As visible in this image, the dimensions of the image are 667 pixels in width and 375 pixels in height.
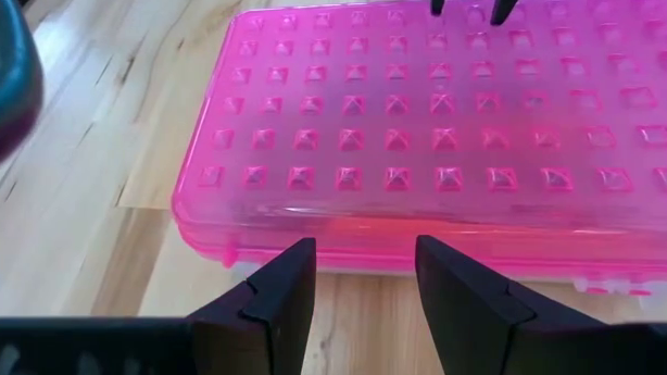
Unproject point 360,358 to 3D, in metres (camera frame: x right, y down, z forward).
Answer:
(0.012, 0.075, 0.152)

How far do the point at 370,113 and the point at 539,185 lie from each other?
2.64 inches

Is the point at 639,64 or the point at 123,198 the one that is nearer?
the point at 639,64

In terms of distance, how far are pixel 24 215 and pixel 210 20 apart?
7.65 inches

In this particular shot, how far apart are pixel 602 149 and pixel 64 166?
0.294 metres

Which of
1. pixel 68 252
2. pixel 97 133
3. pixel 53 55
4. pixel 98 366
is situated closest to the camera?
pixel 98 366

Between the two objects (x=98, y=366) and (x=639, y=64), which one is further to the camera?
(x=639, y=64)

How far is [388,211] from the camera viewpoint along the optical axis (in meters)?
0.121

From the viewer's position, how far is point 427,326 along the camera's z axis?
6.10 inches

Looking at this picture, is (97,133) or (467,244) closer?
(467,244)

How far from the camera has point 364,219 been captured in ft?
0.397

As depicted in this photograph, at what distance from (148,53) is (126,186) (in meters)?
0.125

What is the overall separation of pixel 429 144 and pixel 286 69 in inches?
3.03

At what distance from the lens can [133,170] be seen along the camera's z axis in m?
0.222

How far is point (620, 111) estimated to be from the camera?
0.130 m

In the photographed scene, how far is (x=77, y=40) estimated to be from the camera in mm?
304

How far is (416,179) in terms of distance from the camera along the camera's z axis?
0.125m

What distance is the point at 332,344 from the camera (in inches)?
6.16

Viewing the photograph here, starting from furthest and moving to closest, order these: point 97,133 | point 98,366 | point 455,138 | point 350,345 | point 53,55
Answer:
point 53,55 → point 97,133 → point 350,345 → point 455,138 → point 98,366

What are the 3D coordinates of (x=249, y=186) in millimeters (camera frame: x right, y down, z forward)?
(-32, 0, 133)

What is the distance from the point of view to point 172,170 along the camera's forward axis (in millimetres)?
218

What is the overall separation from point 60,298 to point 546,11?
0.282 meters

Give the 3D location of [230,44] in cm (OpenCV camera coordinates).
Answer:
(-5.2, -7.3, 17.9)
